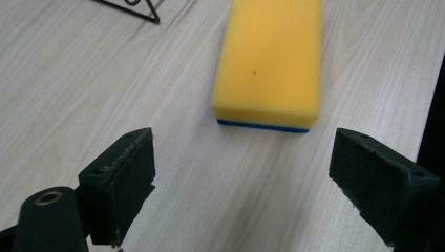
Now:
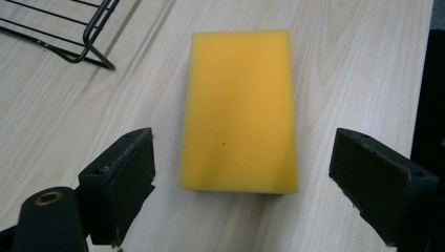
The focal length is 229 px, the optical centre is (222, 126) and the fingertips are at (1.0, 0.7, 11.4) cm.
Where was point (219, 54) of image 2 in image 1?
[257, 4]
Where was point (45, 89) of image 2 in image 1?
[97, 36]
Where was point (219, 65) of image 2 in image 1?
[256, 13]
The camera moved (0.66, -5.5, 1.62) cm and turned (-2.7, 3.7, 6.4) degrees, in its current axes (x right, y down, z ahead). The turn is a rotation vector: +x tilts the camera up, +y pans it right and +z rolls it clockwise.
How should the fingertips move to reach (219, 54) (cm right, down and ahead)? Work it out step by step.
Match in image 1: (257, 4)
Lens distortion: small
Without the rotation = (257, 4) rotated by (2.7, -3.7, -6.4) degrees = (228, -12)
Disparity in y = -12 - 54 = -66 px
Pixels from centre = -12 - 126 = -138 px
Depth = (focal length · move down - pixels from centre · move ahead) / disparity = (229 · (-5.5) - (-138) · 1.62) / (-66) = (-1259.5 - (-223.56)) / (-66) = -1035.94 / (-66) = 15.7 cm
Right of the camera = (x - centre x) · depth / focal length = (219 - 222) · 15.7 / 229 = -0.2 cm
Down from the camera = (y - centre y) · depth / focal length = (54 - 126) · 15.7 / 229 = -4.9 cm
From the fingertips = (right, down, depth) - fingertips = (-0.2, -4.9, 15.7) - (1.0, 0.7, 11.4) = (-1.2, -5.6, 4.3) cm
Between the fingers? no
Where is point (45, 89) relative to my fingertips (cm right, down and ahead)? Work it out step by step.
Match in image 1: (97, 36)
Lens distortion: small
Without the rotation = (97, 36) rotated by (2.7, -3.7, -6.4) degrees = (64, 36)
Disparity in y = 36 - 89 = -53 px
Pixels from centre = 36 - 126 = -90 px
Depth = (focal length · move down - pixels from centre · move ahead) / disparity = (229 · (-5.5) - (-90) · 1.62) / (-53) = (-1259.5 - (-145.8)) / (-53) = -1113.7 / (-53) = 21.0 cm
Right of the camera ≈ -16.5 cm
Down from the camera ≈ -3.4 cm
From the fingertips = (right, down, depth) - fingertips = (-16.5, -3.4, 21.0) - (1.0, 0.7, 11.4) = (-17.5, -4.1, 9.6) cm
Between the fingers? no
